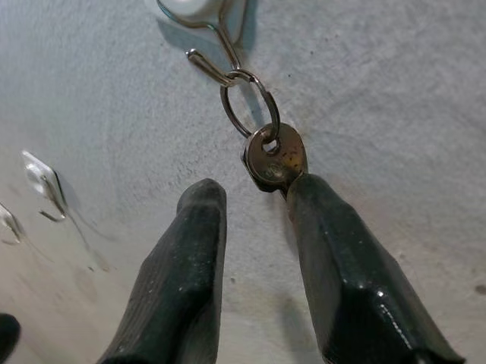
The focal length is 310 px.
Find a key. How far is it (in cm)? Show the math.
Pixel: (274, 168)
Edges: (250, 175), (302, 142)
Apparent span = √((302 − 250)² + (175 − 142)²) = 62 px
Real span ≈ 2.4 cm
Distance from the camera = focal length × real span ÷ apparent span = 310 × 2.4 ÷ 62 = 12.0 cm
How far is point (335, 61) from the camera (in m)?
0.089
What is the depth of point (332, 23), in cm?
8.4
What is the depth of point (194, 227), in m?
0.070
